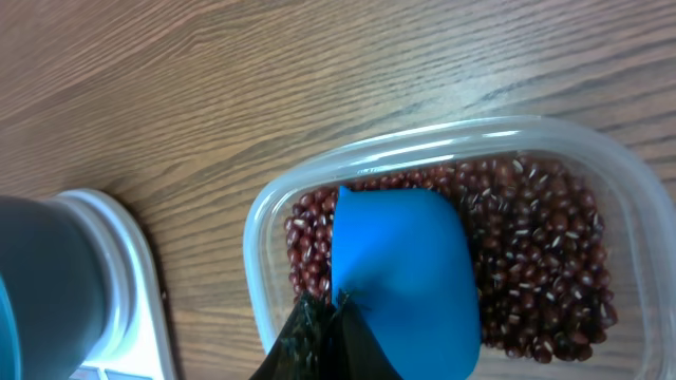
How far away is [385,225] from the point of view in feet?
0.381

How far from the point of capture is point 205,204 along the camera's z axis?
263 mm

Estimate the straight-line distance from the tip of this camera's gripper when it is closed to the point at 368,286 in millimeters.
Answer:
16

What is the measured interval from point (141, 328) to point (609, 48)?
35.7 centimetres

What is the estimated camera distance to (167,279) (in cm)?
28.9

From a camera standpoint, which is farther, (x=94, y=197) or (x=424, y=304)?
(x=94, y=197)

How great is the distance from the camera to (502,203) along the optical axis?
143 mm

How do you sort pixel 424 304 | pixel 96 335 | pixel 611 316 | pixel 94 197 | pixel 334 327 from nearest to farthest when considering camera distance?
pixel 334 327 → pixel 424 304 → pixel 611 316 → pixel 96 335 → pixel 94 197

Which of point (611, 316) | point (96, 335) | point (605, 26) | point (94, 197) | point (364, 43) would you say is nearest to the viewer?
point (611, 316)

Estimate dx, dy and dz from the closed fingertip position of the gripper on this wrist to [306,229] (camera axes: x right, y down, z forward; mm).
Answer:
(-14, -15, 72)

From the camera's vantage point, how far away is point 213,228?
26.2 cm

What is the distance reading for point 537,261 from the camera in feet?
0.461

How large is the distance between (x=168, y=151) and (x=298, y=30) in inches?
5.60

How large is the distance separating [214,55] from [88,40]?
14.4 cm

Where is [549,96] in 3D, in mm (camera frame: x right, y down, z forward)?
(106, -45, 167)

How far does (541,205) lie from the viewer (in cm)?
13.7

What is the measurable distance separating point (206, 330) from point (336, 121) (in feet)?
0.657

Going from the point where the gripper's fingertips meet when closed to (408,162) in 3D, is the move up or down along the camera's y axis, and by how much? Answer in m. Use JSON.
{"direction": "up", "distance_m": 0.046}

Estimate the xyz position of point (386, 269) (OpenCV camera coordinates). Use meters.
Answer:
(0.016, 0.026, 0.109)

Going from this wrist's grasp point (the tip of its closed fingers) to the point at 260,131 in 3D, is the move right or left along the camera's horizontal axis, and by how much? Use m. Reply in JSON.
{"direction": "left", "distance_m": 0.051}

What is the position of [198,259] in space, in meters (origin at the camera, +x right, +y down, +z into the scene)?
(-0.109, 0.057, 0.273)

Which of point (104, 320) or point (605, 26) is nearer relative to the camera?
point (605, 26)

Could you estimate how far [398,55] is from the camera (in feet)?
0.636

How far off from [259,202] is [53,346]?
0.181 metres

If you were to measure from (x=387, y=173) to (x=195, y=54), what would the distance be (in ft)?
0.616

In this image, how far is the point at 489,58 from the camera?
0.176 metres
